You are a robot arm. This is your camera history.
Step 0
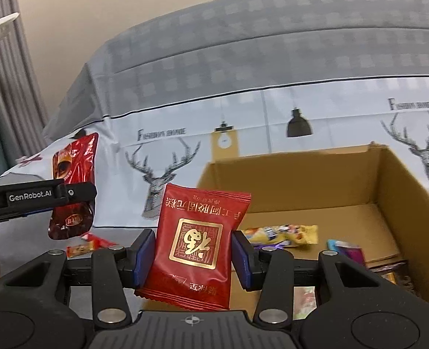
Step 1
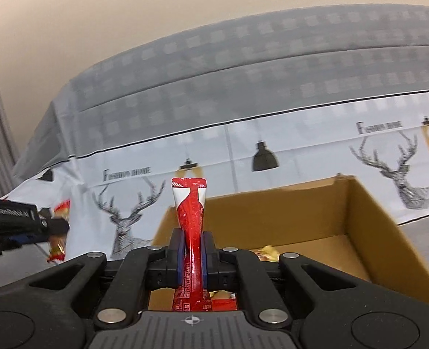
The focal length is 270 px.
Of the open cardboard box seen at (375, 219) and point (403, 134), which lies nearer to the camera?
the open cardboard box seen at (375, 219)
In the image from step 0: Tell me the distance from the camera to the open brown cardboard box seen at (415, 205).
~26.8 cm
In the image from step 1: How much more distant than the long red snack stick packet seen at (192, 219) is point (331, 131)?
~44.5 cm
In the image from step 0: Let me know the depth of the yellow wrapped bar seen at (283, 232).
~36.4 cm
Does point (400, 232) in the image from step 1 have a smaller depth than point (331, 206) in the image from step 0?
yes
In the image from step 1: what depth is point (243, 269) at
~8.4 cm
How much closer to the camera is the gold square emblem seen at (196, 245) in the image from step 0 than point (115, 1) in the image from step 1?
60.3 cm
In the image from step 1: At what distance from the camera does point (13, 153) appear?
~94.2 cm
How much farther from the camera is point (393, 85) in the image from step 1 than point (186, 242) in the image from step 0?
44.1 cm
